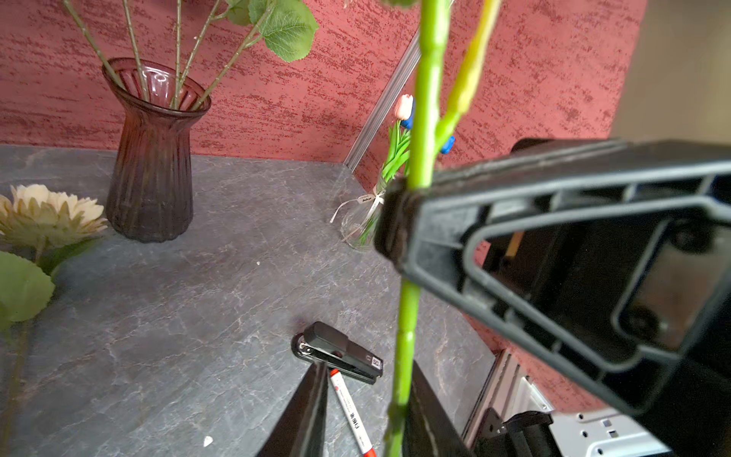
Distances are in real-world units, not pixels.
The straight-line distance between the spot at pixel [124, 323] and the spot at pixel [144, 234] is 11.5 centimeters.
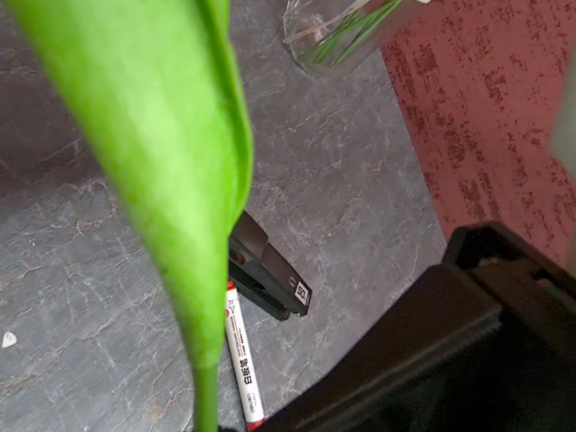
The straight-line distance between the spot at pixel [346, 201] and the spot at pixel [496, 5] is 34.9 centimeters.
